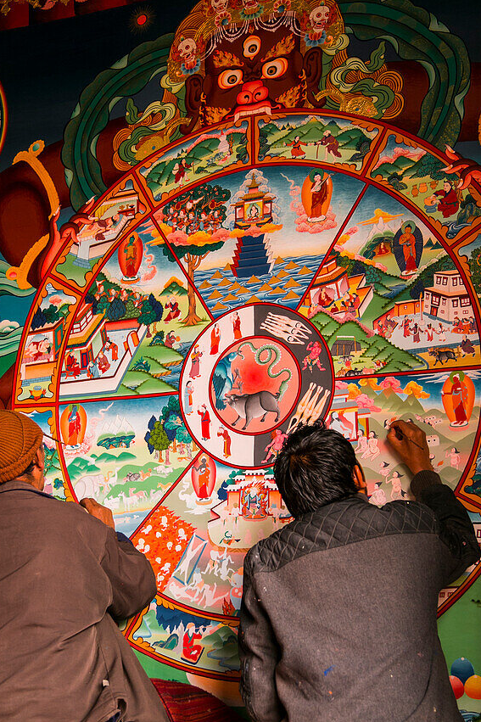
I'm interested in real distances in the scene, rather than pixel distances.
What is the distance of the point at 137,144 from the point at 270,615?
6.97 ft

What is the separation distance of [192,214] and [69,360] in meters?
0.76

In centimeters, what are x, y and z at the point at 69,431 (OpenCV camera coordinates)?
(-68, 28, 331)

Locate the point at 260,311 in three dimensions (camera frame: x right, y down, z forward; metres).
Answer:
(0.07, -0.18, 3.13)

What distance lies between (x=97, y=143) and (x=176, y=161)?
391mm

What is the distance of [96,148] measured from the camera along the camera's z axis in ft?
11.7

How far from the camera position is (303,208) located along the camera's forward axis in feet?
10.4

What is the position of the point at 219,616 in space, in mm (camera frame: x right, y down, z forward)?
(-75, 902, 2952)

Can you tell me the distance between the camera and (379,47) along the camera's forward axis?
3.15 m

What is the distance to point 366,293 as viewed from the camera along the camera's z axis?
299 cm

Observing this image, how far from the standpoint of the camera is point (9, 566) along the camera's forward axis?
2.37 metres

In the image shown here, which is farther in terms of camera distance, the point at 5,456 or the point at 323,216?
the point at 323,216

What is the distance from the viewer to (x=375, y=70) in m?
3.15

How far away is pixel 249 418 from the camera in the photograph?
121 inches

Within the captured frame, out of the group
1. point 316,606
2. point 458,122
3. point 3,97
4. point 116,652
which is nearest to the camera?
point 316,606

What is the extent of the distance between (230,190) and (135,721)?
193cm

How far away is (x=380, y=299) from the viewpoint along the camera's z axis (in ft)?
9.73

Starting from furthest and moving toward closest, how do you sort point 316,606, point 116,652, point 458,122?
point 458,122 → point 116,652 → point 316,606

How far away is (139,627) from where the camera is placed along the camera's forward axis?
3.06 meters

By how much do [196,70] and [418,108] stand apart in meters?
0.93

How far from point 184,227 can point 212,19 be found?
34.1 inches

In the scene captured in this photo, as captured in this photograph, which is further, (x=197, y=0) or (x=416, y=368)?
(x=197, y=0)

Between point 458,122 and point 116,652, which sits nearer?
point 116,652
